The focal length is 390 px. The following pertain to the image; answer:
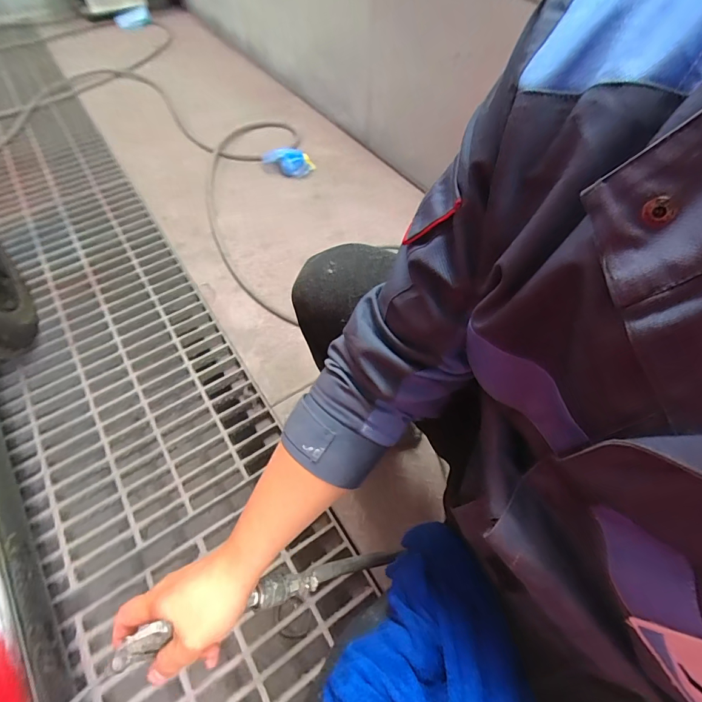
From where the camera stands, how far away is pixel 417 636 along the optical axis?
343mm

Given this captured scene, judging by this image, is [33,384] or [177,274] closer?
[33,384]

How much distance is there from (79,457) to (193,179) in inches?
32.92

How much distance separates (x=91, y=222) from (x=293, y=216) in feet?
2.114

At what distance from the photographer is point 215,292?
1.026 meters

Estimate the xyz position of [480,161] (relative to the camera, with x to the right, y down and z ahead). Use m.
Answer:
(0.069, -0.101, 0.208)

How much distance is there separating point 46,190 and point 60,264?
42.4 centimetres

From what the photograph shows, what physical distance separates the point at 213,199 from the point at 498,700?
4.249 ft

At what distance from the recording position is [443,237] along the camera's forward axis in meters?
0.246

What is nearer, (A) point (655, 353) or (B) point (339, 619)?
(A) point (655, 353)

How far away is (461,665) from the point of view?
319mm

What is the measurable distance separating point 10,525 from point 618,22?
2.359 feet

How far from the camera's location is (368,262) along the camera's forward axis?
400 mm

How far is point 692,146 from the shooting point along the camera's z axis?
135 mm

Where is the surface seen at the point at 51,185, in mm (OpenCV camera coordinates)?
(-1039, -575, 1350)

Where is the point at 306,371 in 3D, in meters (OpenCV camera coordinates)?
(-0.102, 0.048, 0.891)

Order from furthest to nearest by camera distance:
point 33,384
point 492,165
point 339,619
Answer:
point 33,384 → point 339,619 → point 492,165

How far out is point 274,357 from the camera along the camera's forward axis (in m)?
0.903

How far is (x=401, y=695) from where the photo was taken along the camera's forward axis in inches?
12.32

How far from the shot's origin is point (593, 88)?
165 mm

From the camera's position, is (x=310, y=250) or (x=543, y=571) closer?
(x=543, y=571)

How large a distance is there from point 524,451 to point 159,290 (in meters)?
1.032

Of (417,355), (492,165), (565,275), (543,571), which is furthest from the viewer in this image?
(417,355)
